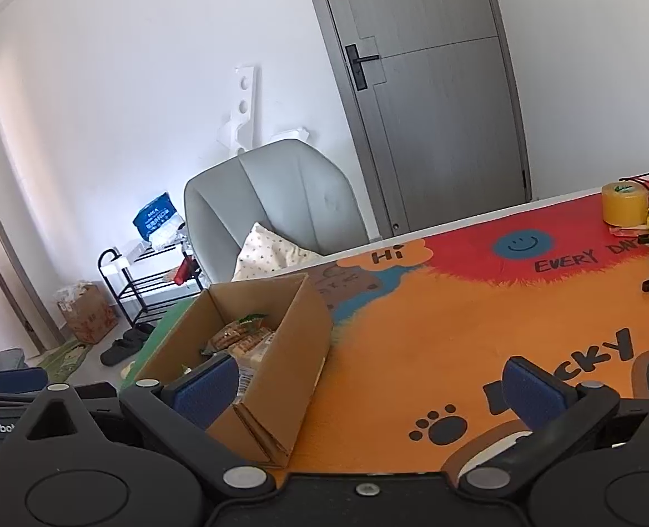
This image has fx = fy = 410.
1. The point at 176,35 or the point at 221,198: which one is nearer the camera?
point at 221,198
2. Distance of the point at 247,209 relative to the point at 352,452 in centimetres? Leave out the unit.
87.1
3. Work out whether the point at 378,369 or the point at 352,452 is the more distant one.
point at 378,369
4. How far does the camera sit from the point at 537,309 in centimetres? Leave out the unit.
44.5
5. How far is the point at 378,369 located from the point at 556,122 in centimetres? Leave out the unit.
154.8
